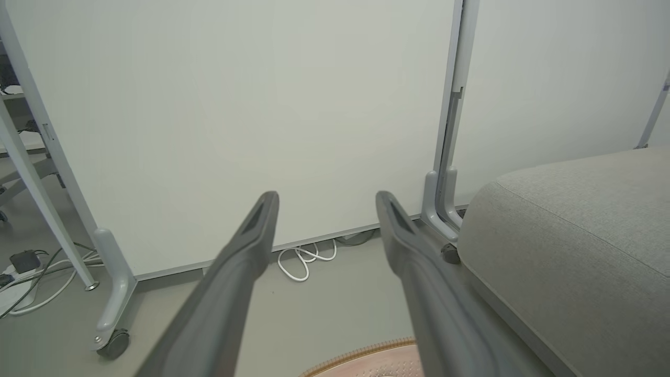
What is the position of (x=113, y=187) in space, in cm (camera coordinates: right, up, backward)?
(-52.8, -1.4, -59.0)

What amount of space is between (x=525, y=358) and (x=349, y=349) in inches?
14.63

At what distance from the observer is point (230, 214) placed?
0.70 m

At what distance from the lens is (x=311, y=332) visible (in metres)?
0.61

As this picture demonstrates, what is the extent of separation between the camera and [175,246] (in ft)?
2.28

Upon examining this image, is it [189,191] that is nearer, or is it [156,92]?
[156,92]

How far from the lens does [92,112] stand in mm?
520

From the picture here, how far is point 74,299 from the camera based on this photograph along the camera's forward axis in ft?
2.36

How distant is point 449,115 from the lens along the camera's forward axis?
0.78 meters

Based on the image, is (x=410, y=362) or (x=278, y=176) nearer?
(x=410, y=362)

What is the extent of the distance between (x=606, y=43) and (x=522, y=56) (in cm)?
38.4

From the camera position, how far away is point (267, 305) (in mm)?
687

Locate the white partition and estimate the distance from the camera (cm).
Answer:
(235, 104), 59.6 cm

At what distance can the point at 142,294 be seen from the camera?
0.73 meters

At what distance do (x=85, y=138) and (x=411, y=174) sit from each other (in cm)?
84.5

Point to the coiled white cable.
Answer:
(304, 259)

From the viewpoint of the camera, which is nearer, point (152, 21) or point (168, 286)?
point (152, 21)

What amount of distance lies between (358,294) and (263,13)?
727 millimetres

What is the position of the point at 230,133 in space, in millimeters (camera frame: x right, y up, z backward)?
(-255, 115, -619)
